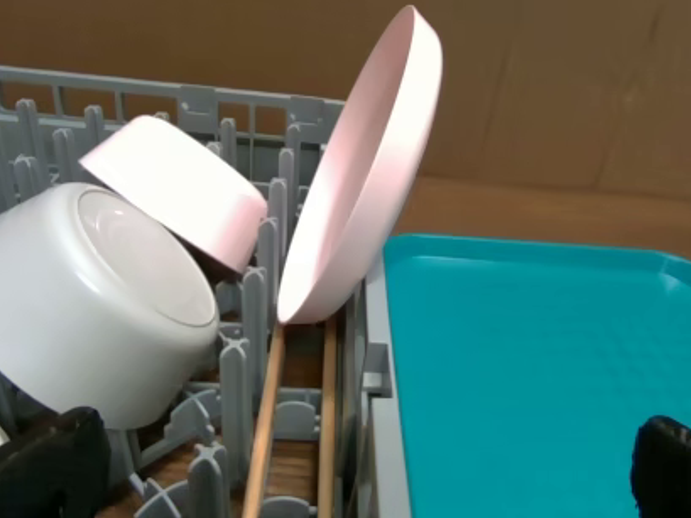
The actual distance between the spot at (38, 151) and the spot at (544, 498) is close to 43.6 centimeters.
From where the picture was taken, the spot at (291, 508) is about 23.2 centimeters away.
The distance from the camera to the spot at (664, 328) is 40.6 centimeters.
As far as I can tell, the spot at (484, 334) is 37.9 centimeters from the camera.
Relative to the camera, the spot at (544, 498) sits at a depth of 27.3 centimeters.
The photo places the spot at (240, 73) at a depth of 55.7 centimeters.
